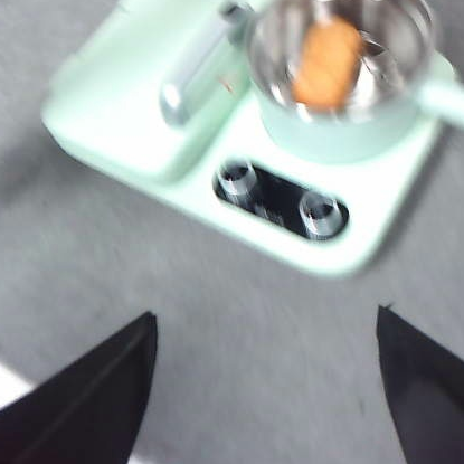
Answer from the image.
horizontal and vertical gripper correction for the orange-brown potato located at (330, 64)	right 5.4 centimeters / up 3.1 centimeters
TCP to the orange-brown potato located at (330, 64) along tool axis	32.3 centimeters
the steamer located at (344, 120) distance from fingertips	29.2 centimeters
